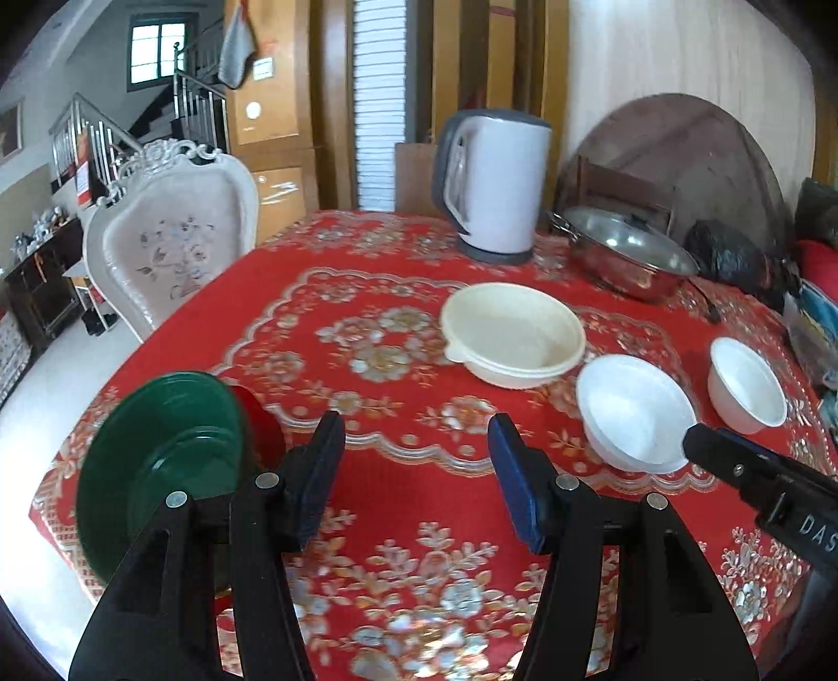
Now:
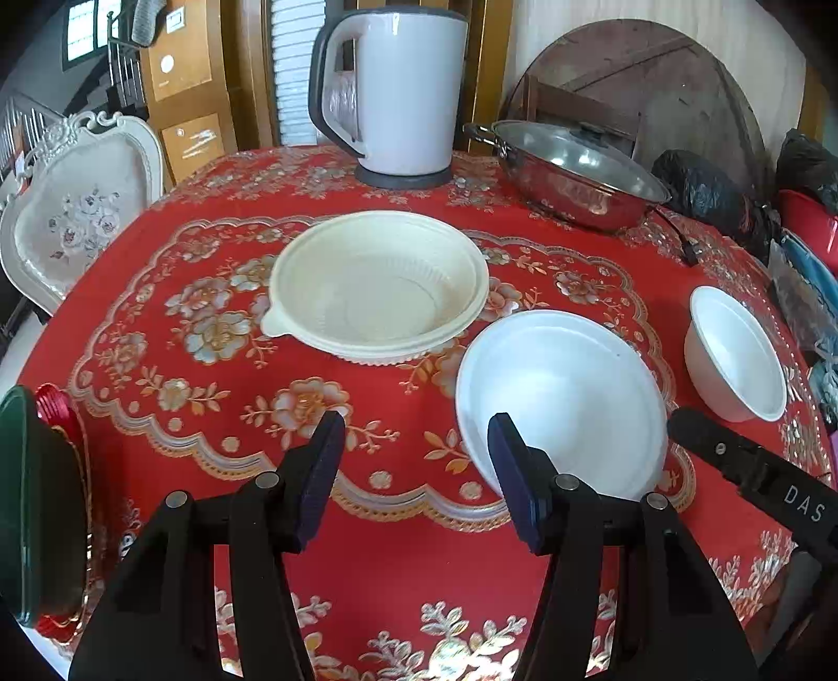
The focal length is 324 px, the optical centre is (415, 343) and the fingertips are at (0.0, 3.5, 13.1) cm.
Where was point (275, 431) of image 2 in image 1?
[446, 430]
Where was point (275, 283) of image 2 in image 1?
[450, 328]
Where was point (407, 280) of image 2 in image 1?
[523, 333]
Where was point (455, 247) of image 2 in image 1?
[558, 313]
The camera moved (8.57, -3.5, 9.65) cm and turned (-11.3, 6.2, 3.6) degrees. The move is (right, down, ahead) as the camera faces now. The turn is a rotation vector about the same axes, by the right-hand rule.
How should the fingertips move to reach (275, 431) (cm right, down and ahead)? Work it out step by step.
Match in image 1: (446, 430)
Lens distortion: too large to triangulate
Depth by eye ≈ 18.1 cm
Right of the camera ≈ -8.6 cm
Down from the camera ≈ 5.4 cm
From the fingertips = (right, down, depth) - fingertips = (-8.6, 5.4, 18.1) - (0.0, 3.5, 13.1) = (-8.6, 1.9, 5.0) cm
Is that point where the fingertips would close? no
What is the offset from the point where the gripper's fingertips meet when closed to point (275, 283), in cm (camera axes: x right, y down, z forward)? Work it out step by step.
Match in image 1: (450, 328)
Lens distortion: too large to triangulate
Depth by eye ≈ 19.0 cm
Right of the camera ≈ -8.8 cm
Down from the camera ≈ -3.8 cm
From the fingertips = (right, down, depth) - fingertips = (-8.8, -3.8, 19.0) - (0.0, 3.5, 13.1) = (-8.8, -7.3, 5.9) cm
Is that point where the fingertips would close? no
